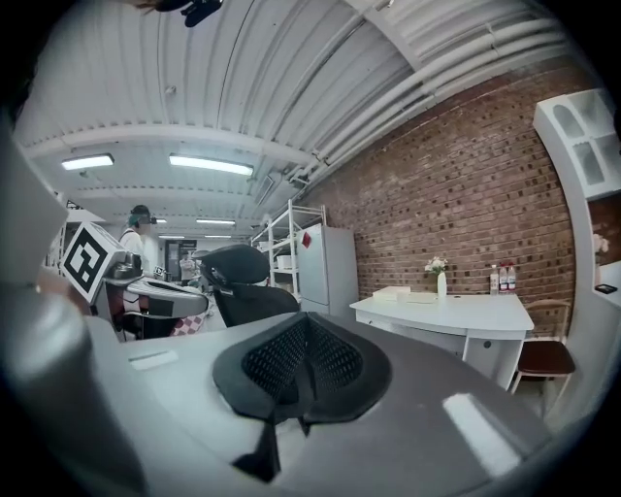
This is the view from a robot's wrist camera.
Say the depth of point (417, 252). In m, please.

Roughly 1.21 m

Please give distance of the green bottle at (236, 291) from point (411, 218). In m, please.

No green bottle in view, so I can't say.

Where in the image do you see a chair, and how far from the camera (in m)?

(244, 282), 0.47 m

